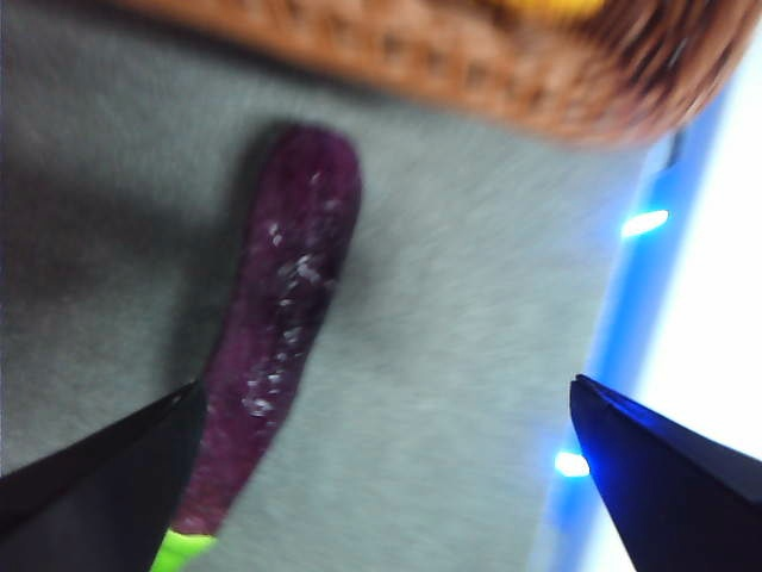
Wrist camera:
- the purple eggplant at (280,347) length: 14 centimetres
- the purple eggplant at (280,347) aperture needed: 3 centimetres
